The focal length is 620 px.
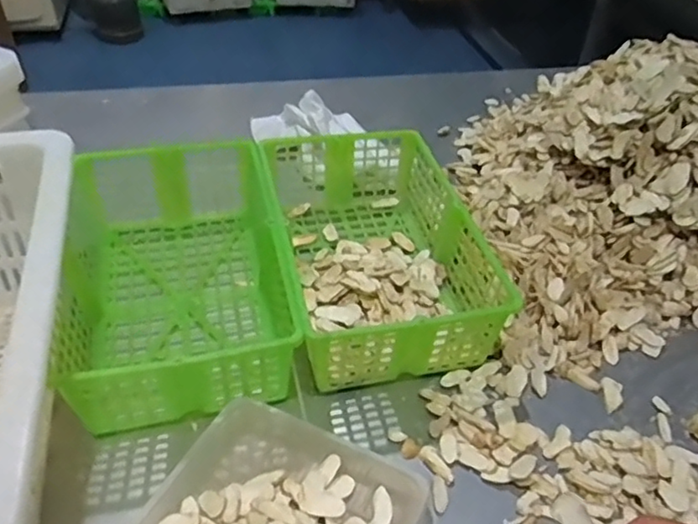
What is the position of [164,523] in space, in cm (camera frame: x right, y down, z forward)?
(-14.8, 21.0, 50.5)

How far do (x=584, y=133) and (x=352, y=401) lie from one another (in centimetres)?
47.3

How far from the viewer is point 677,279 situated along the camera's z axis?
744 mm

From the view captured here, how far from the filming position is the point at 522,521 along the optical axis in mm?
534

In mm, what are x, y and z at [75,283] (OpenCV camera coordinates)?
(-290, 23, 672)

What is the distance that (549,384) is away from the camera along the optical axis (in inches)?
25.66

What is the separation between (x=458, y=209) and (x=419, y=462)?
29.0 cm

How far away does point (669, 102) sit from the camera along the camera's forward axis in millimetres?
785

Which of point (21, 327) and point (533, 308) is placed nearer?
point (21, 327)

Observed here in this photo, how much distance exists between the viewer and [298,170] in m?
0.91

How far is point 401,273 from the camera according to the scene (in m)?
0.72

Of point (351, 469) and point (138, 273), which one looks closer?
point (351, 469)

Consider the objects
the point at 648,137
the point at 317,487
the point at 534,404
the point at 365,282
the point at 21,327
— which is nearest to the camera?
the point at 21,327

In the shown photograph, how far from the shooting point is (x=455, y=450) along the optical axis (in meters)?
0.58

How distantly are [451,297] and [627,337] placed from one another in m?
0.21

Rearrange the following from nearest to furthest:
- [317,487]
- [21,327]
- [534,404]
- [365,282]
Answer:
[21,327], [317,487], [534,404], [365,282]

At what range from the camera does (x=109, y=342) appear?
26.25 inches

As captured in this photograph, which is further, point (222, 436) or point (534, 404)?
point (534, 404)

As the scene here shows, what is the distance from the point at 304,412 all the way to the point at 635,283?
0.44 m

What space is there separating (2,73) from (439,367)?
723mm

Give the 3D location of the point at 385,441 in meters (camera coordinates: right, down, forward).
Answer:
(0.035, 0.172, 0.592)

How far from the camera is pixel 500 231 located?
0.80m

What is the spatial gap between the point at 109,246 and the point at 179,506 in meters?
0.37
